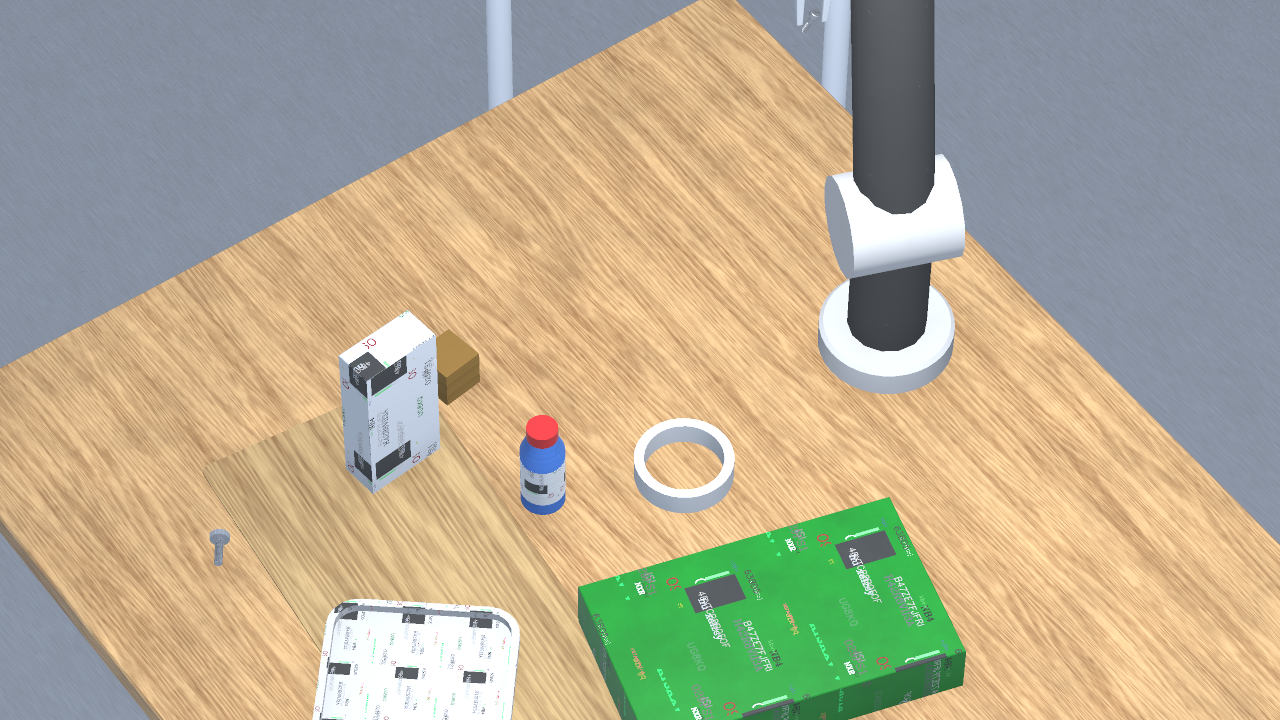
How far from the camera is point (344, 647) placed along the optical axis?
15.021ft

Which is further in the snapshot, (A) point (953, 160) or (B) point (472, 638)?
(A) point (953, 160)

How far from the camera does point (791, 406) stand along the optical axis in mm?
4767

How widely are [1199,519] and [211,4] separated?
5.736 feet

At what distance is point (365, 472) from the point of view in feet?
15.352

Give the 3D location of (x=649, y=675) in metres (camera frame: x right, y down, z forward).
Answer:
(0.009, 0.285, 4.497)

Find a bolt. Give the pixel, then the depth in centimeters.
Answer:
(219,541), 464.4 centimeters

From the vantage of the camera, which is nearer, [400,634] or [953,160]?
[400,634]

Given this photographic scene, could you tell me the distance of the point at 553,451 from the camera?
4621 millimetres

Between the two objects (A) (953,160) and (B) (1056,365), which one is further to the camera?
(A) (953,160)

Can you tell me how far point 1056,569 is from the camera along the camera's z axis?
182.93 inches

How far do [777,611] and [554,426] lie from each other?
274 millimetres

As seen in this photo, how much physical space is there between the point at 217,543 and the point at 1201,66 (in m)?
1.734

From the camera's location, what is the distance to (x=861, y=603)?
454.9cm

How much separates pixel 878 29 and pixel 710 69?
0.576 metres

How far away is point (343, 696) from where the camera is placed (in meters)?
4.544

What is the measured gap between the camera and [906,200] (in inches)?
181.48

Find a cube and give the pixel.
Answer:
(455,367)

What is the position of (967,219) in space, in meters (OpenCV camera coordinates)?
(0.379, -0.163, 5.760)
